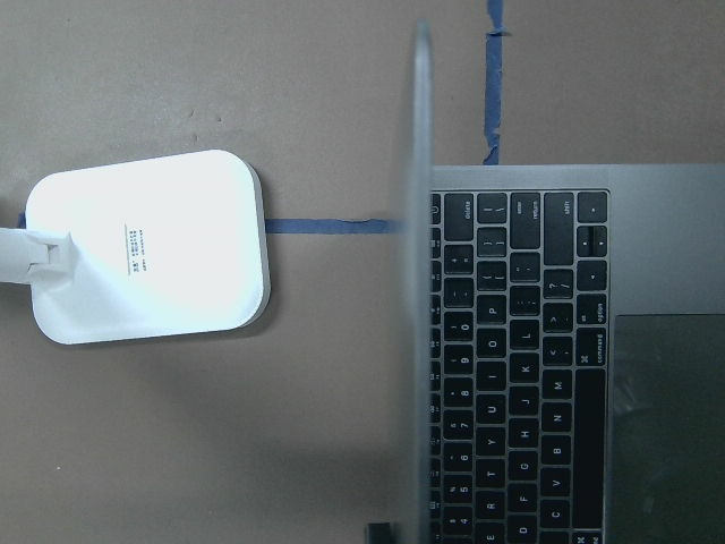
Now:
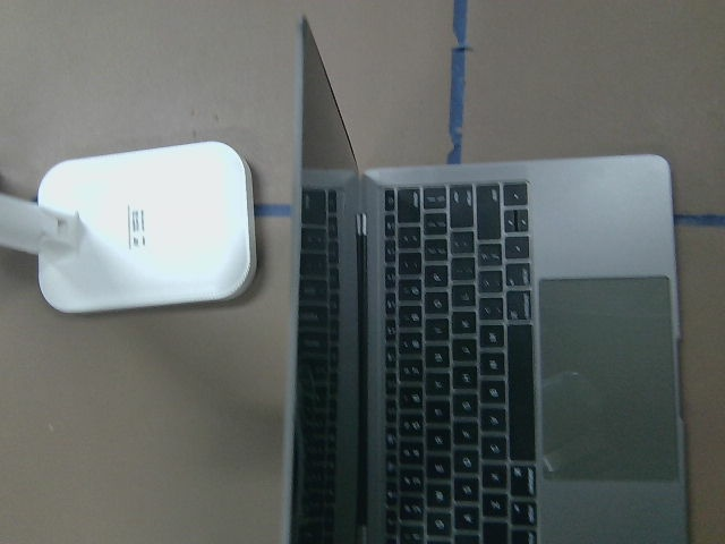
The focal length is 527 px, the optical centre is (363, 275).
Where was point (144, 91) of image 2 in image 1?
[136, 92]
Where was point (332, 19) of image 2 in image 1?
[347, 3]
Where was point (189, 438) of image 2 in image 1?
[205, 479]
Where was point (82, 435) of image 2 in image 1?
[88, 476]
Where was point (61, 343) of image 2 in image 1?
[60, 377]
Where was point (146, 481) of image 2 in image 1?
[160, 525]
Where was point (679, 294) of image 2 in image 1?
out of view
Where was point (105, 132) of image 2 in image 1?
[96, 140]
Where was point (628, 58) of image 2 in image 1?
[694, 41]
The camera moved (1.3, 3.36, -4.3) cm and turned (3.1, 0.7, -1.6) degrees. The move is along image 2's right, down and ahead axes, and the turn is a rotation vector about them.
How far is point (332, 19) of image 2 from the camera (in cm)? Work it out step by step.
Same point in image 1: (347, 3)
Lens distortion: small
Without the rotation = (347, 3) rotated by (-3.1, -0.7, 1.6) degrees = (348, 38)
Shift in y = 38 − 19 = 19 px
Pixels from centre = 38 − 275 = -237 px
Depth = (focal length × move down − pixels from centre × move ahead) ÷ shift = (527 × 3.36 − (-237) × (-4.3)) ÷ 19 = (1770.72 − 1019.1) ÷ 19 = 751.62 ÷ 19 = 39.6 cm
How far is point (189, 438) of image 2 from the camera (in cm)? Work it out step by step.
Same point in image 1: (205, 479)
Lens distortion: small
Without the rotation = (205, 479) rotated by (-3.1, -0.7, 1.6) degrees = (188, 509)
Shift in y = 509 − 438 = 71 px
Pixels from centre = 509 − 275 = 234 px
Depth = (focal length × move down − pixels from centre × move ahead) ÷ shift = (527 × 3.36 − 234 × (-4.3)) ÷ 71 = (1770.72 − (-1006.2)) ÷ 71 = 2776.92 ÷ 71 = 39.1 cm
